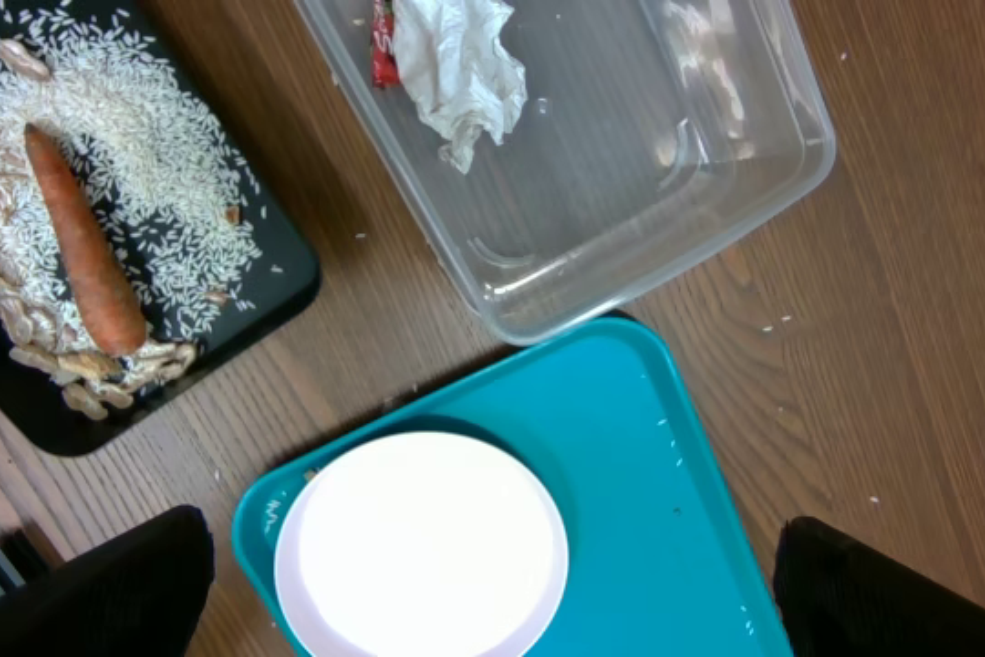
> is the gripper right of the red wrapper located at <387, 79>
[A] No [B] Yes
[B]
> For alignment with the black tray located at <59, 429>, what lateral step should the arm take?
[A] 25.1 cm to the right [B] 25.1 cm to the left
[B]
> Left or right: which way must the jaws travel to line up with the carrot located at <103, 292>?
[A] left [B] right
[A]
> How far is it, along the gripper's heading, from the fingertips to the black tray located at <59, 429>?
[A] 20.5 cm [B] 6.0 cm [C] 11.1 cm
[A]
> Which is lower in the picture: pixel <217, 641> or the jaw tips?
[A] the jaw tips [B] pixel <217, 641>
[B]
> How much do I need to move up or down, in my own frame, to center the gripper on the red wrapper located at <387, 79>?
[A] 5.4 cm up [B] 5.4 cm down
[A]
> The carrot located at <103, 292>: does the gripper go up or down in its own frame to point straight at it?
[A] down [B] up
[A]
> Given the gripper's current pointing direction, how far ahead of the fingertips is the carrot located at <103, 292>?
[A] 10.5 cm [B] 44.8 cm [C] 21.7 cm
[C]
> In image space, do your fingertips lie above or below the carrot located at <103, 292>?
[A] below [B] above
[A]
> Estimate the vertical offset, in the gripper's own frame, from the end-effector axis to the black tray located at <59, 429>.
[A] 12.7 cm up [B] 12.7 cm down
[B]
